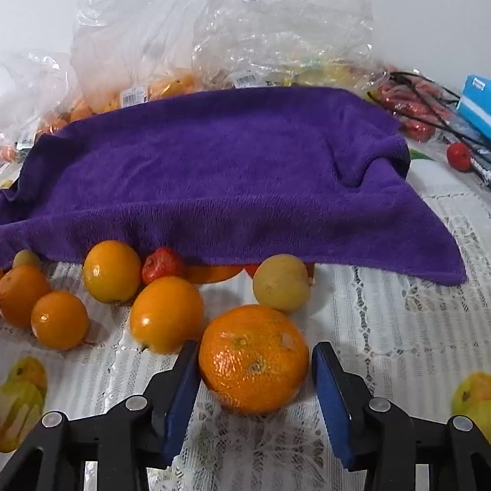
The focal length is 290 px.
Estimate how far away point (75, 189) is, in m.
0.233
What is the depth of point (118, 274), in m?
0.135
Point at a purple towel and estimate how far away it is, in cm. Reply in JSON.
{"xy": [254, 174], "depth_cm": 20.8}
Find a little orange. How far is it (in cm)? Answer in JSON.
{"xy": [254, 353], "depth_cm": 9.7}
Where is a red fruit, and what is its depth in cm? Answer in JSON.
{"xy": [162, 261], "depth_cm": 14.0}
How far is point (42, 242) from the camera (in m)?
0.159
